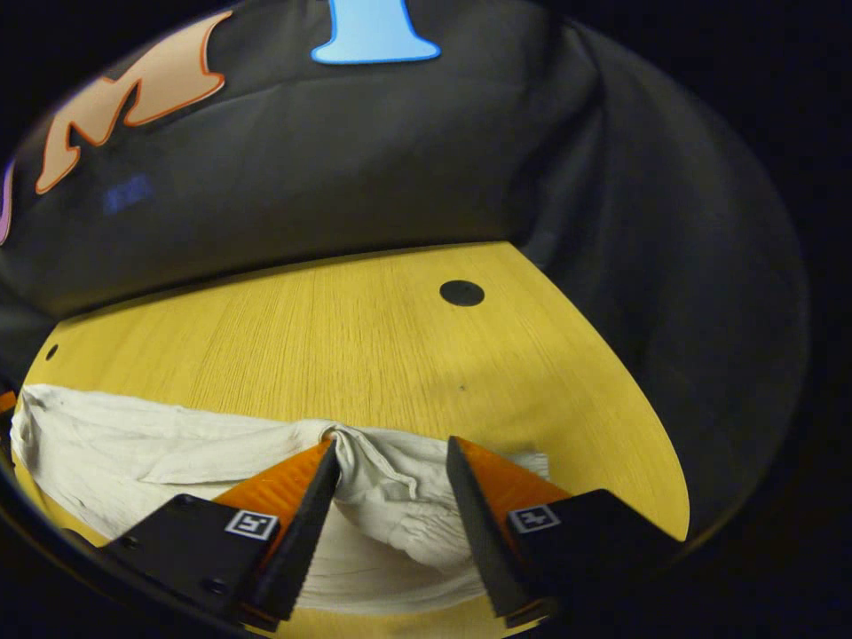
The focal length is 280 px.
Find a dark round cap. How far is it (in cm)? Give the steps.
Pixel: (461, 291)
Edge pixels: (439, 293), (485, 293)
Apparent size = 485 − 439 = 46 px
Physical size ≈ 5.8 cm
Distance = focal length × physical size / apparent size = 280 × 5.8 / 46 = 35.3 cm
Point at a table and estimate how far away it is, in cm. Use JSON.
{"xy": [352, 337], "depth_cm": 28.5}
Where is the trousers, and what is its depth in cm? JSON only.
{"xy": [192, 453], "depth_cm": 17.1}
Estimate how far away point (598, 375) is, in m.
0.24
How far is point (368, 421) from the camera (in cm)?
21.4
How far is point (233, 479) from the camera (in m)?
0.16
